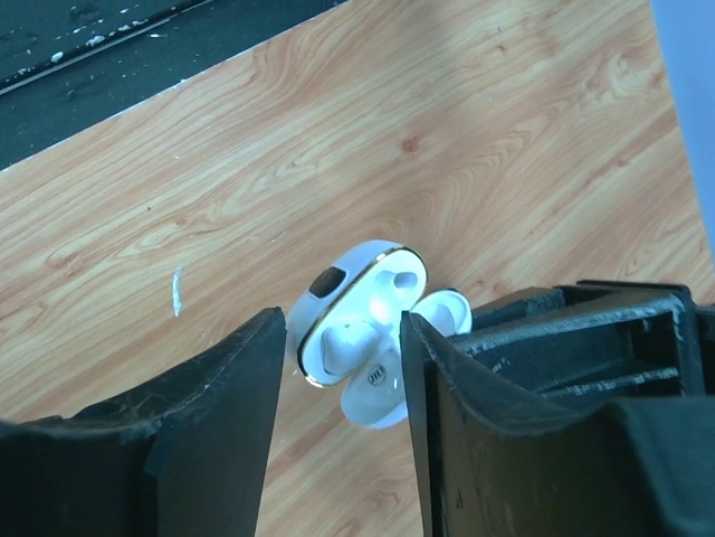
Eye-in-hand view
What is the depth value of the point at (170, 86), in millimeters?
approximately 305 mm

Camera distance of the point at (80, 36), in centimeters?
approximately 27.7 cm

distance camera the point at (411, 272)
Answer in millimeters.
approximately 157 mm

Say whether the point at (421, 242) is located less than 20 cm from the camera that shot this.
no

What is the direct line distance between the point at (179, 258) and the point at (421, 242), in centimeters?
approximately 19.2 cm

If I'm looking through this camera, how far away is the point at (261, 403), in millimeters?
approximately 117 mm

